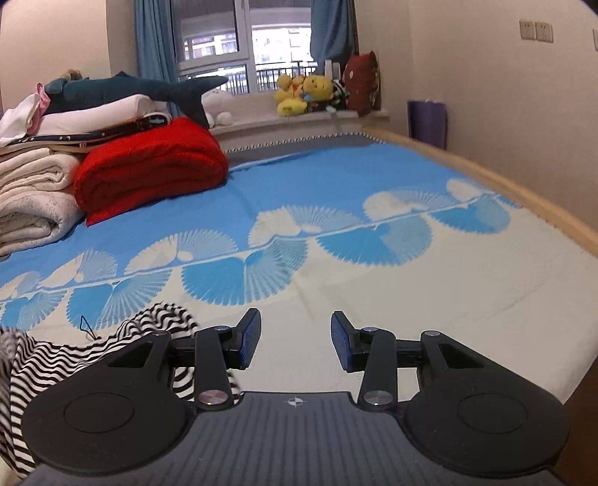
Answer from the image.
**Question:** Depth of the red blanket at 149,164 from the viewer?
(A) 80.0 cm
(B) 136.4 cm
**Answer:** A

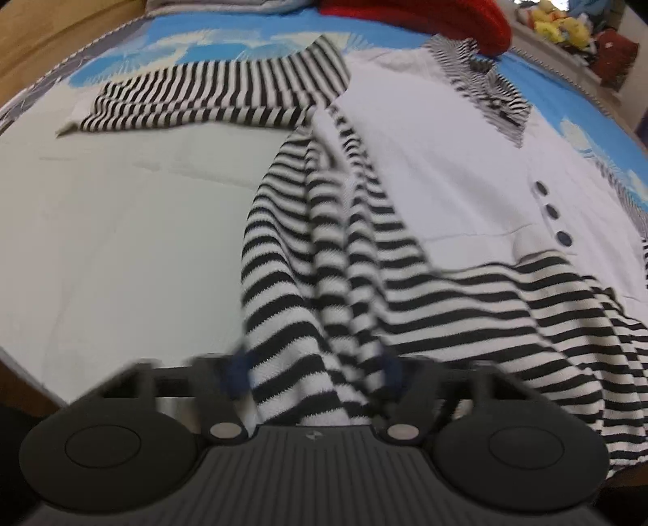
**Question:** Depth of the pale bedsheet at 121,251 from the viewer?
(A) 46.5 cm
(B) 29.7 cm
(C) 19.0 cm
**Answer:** C

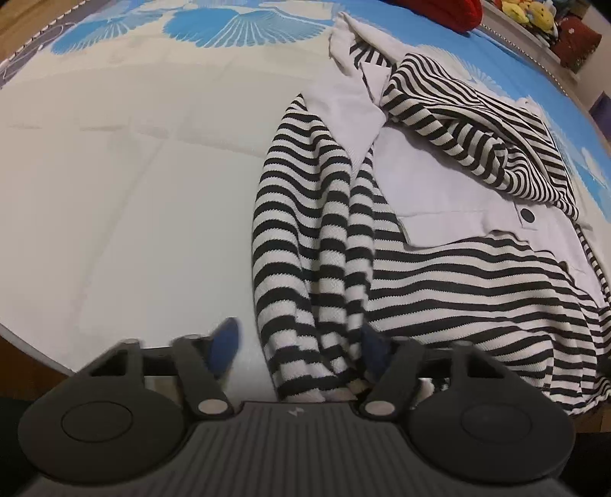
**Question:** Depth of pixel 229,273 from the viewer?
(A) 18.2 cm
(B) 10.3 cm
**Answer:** A

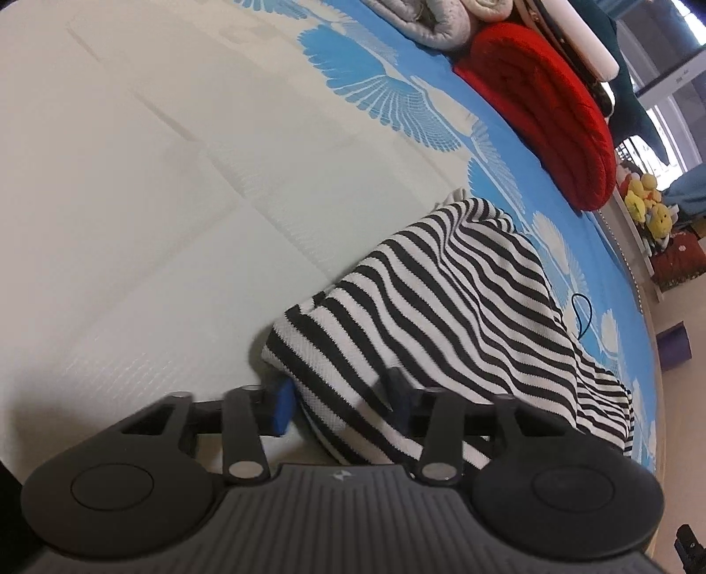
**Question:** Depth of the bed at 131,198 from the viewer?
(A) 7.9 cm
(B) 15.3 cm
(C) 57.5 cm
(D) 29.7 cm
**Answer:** B

